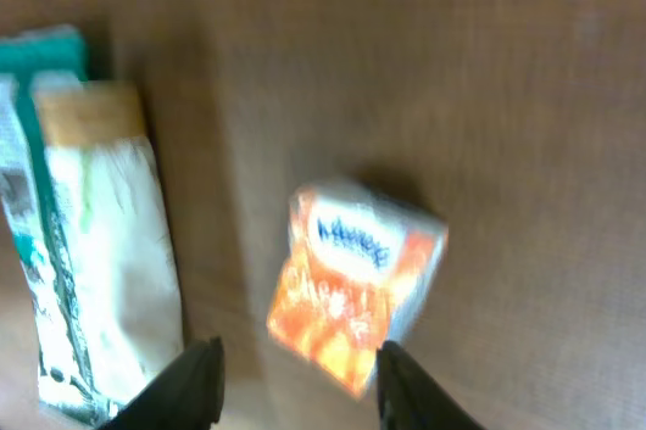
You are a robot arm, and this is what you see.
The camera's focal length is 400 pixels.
Guess how far the pale green packet near (28, 62) is from the lens. Answer in a sentence. -> I'd say 24.5cm.
Give me the in-plane correction for aiming the gripper at the pale green packet near (28, 62). Answer in a sentence. -> I'd say 16.4cm left and 5.8cm up.
